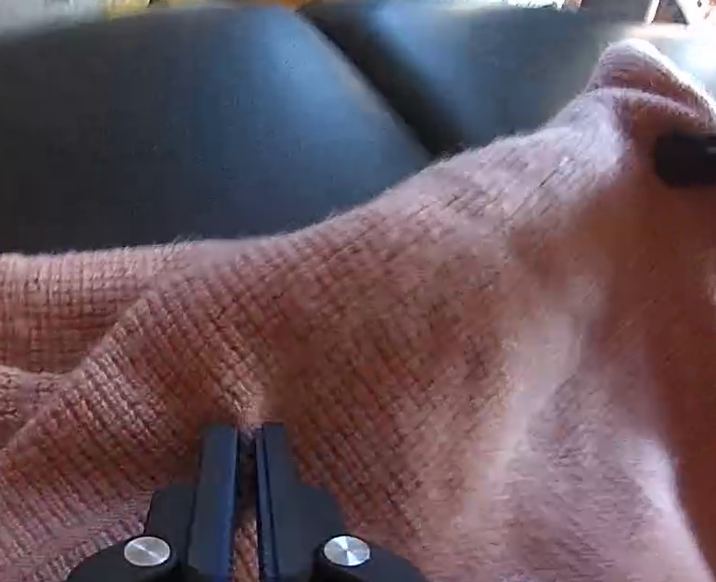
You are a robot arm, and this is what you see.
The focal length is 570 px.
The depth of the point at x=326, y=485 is 110 mm.
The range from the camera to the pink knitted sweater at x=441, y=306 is 128 mm.
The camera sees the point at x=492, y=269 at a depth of 138 mm.
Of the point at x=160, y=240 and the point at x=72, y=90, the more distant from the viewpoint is the point at x=72, y=90.
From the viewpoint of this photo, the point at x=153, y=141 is 180 mm away.
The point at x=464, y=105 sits 248 mm from the camera.
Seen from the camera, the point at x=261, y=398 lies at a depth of 113 mm.
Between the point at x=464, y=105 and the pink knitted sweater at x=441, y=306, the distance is 151 mm.
